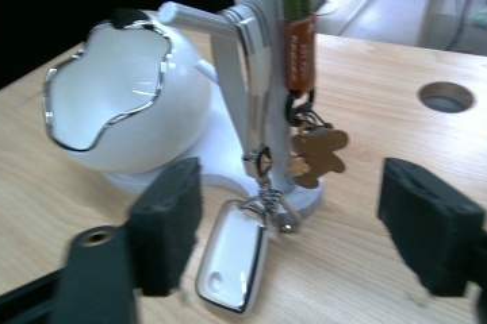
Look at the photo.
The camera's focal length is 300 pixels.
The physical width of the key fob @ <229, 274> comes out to 4.0 centimetres.
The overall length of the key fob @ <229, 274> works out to 5.9 centimetres.
